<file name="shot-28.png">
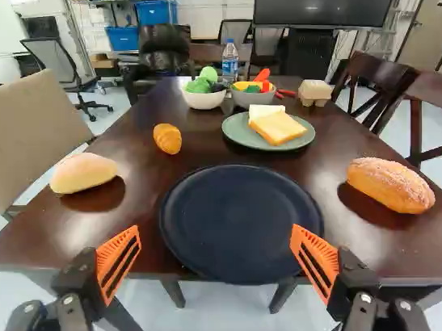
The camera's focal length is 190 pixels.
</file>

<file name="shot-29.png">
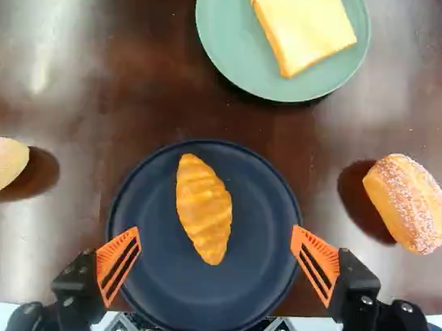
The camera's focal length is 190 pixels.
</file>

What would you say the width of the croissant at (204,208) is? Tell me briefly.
Best guess: 6.8 centimetres.

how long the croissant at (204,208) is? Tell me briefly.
I'd guess 12.6 centimetres.

